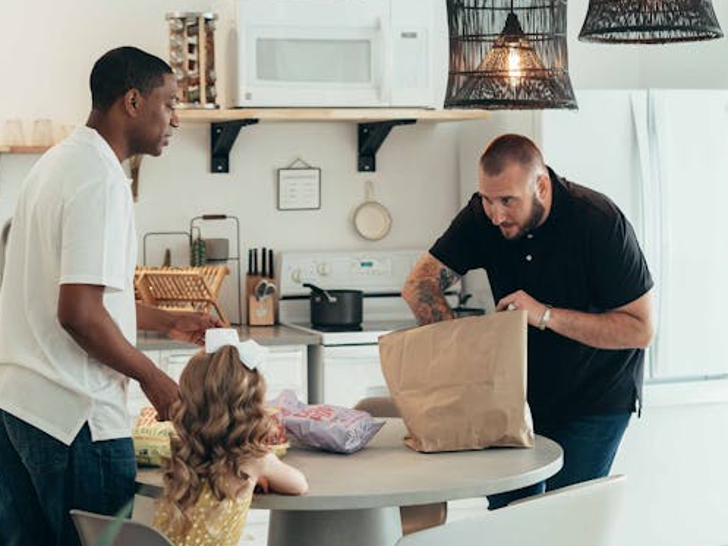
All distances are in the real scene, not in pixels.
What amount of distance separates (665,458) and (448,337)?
2.29 m

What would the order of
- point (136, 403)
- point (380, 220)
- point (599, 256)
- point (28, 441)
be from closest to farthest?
point (28, 441), point (599, 256), point (136, 403), point (380, 220)

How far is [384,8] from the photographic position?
15.8 ft

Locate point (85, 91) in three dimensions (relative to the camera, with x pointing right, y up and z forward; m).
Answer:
(-1.01, 0.66, 4.88)

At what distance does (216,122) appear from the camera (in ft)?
16.3

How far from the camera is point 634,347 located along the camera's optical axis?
321 centimetres

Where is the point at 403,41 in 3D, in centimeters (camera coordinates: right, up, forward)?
(14, 83, 484)

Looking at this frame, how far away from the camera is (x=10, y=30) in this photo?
4.82m

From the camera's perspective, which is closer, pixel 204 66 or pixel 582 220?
pixel 582 220

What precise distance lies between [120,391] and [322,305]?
2292mm

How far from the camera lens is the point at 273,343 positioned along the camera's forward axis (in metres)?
4.55

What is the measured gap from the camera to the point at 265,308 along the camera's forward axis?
16.4 feet

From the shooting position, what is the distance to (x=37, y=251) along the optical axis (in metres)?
2.59

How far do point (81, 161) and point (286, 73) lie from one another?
2.23 m

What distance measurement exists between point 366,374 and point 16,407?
2.19 meters

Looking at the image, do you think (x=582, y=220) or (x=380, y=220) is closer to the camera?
(x=582, y=220)

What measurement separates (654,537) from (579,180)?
131cm

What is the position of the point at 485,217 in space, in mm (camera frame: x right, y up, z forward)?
(307, 140, 3417)

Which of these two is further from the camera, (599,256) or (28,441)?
(599,256)

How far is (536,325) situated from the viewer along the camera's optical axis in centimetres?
311

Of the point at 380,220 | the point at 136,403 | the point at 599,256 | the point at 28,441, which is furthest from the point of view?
the point at 380,220

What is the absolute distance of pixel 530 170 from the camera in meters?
3.18

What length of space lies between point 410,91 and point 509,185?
1.76 metres
